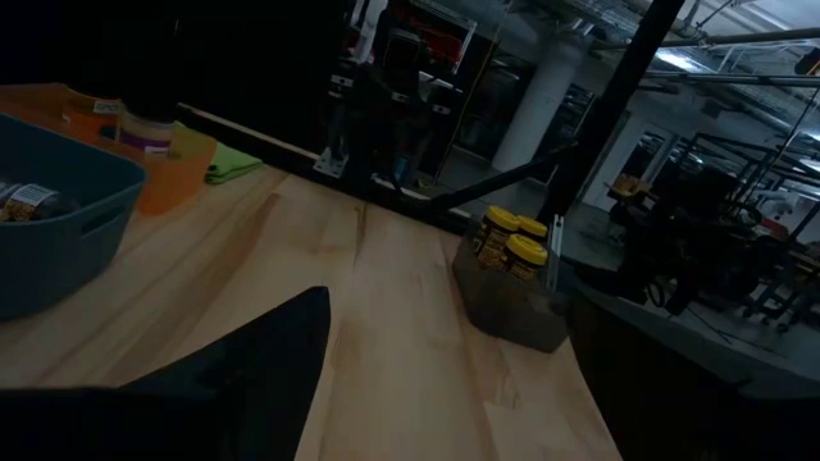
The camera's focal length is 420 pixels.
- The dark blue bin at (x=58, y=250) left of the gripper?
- Yes.
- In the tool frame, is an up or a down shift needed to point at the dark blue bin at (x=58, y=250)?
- Down.
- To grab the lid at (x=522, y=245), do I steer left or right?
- Right.
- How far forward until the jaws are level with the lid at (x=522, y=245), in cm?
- 35.5 centimetres.
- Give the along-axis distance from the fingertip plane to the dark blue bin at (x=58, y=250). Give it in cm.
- 14.4 centimetres.
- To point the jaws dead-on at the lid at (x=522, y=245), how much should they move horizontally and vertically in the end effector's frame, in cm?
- Right by 11.6 centimetres, down by 12.1 centimetres.
